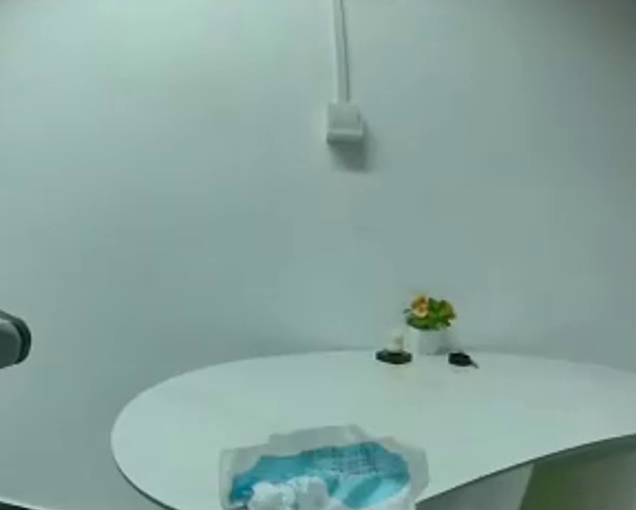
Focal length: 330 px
- From this vantage point, how far off is the surface at [493, 118], in millimetres? Tell me briefly.
- 884 mm or so.
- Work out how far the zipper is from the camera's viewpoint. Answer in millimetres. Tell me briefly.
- No zipper in view, so I can't say.
- Camera distance of the surface at [206, 160], in millimetres? Tell me briefly.
- It's 834 mm away.
